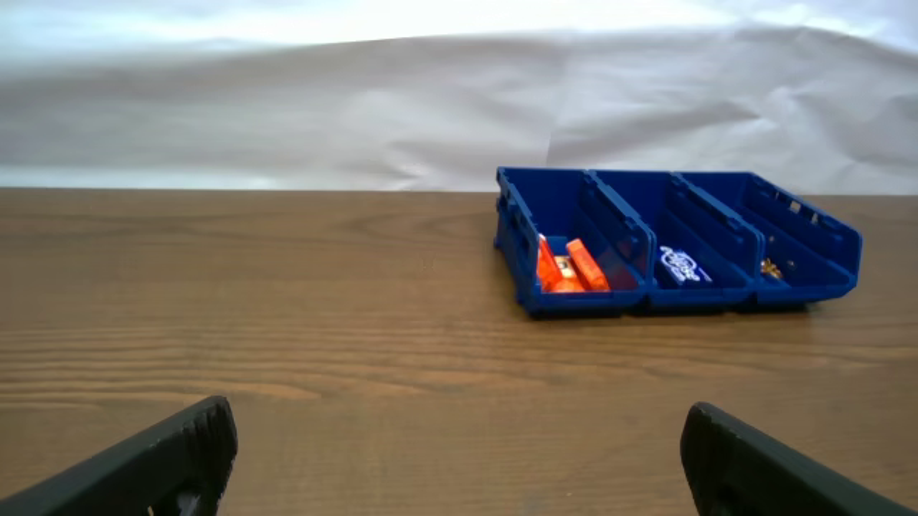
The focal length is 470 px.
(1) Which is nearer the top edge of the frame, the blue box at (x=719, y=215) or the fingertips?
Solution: The blue box at (x=719, y=215).
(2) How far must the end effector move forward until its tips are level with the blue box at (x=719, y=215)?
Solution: Approx. 347mm.
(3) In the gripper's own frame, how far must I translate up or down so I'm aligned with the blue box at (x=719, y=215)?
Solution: Down by 82mm.
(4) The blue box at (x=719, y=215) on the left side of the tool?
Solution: no
